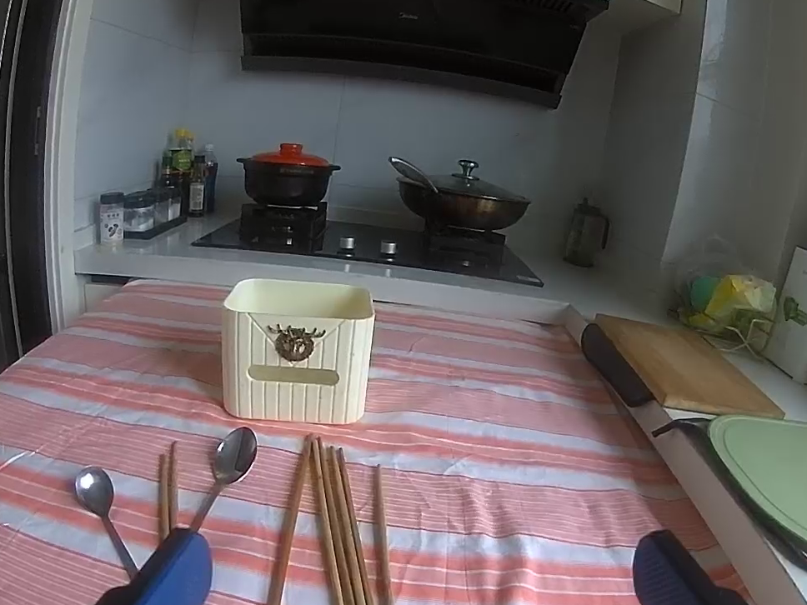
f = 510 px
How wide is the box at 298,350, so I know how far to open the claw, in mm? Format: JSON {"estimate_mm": 154}
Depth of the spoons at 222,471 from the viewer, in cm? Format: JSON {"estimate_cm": 44.2}
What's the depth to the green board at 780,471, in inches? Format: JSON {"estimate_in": 17.6}
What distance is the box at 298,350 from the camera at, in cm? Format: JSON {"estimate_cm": 51.1}
